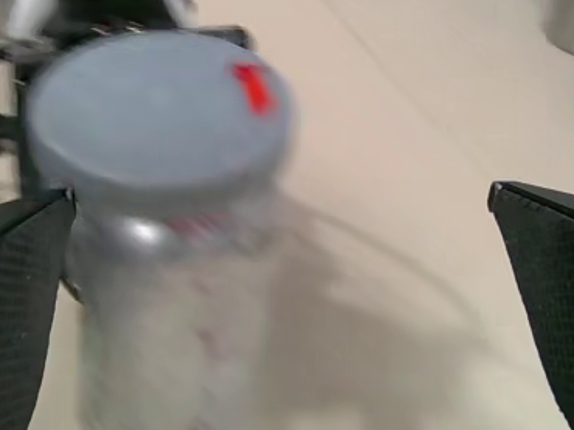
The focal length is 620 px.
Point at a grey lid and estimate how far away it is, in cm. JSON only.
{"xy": [146, 121], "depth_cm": 11.6}
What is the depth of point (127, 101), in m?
0.120
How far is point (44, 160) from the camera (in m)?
0.114
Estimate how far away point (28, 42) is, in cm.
18.7
